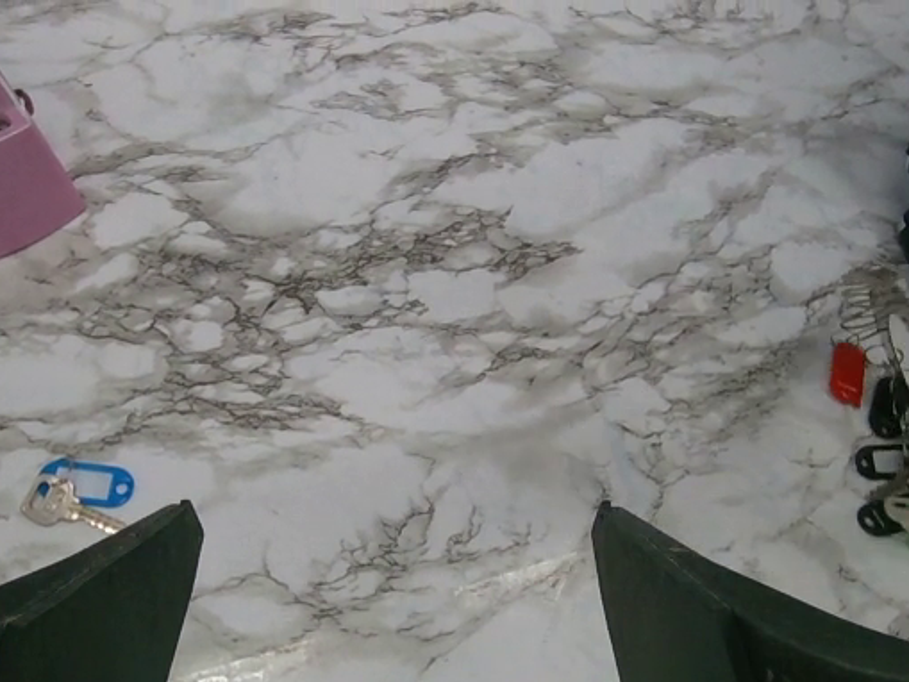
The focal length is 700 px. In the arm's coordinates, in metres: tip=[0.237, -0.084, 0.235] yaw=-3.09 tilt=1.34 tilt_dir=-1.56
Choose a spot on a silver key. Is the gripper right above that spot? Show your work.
Silver key: pixel (52, 504)
Spot straight below the gripper: (353, 673)
Gap right in the image ≈ -0.158 m
Gap up in the image ≈ 0.080 m
Image right, in the arm's axes = (cos(yaw), sin(yaw)) = (cos(-3.09), sin(-3.09)) = (-0.999, -0.052)
Image up, in the arm's axes = (-sin(yaw), cos(yaw)) = (0.052, -0.999)
Move = gap right · image right + gap up · image up = -0.158 · (-0.999, -0.052) + 0.080 · (0.052, -0.999) = (0.162, -0.072) m
New position = tip + move = (0.237, -0.084) + (0.162, -0.072) = (0.399, -0.156) m
Length of the move = √(0.162² + (-0.072)²) = 0.177 m
Lined up (within 0.02 m)? 0.177 ≥ 0.02, so no
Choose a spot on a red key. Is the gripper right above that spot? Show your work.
Red key: pixel (845, 379)
Spot straight below the gripper: (353, 673)
Gap right in the image ≈ 0.315 m
Gap up in the image ≈ 0.186 m
Image right, in the arm's axes = (cos(yaw), sin(yaw)) = (cos(-3.09), sin(-3.09)) = (-0.999, -0.052)
Image up, in the arm's axes = (-sin(yaw), cos(yaw)) = (0.052, -0.999)
Move = gap right · image right + gap up · image up = 0.315 · (-0.999, -0.052) + 0.186 · (0.052, -0.999) = (-0.305, -0.202) m
New position = tip + move = (0.237, -0.084) + (-0.305, -0.202) = (-0.068, -0.286) m
Length of the move = √((-0.305)² + (-0.202)²) = 0.366 m
Lined up (within 0.02 m)? 0.366 ≥ 0.02, so no
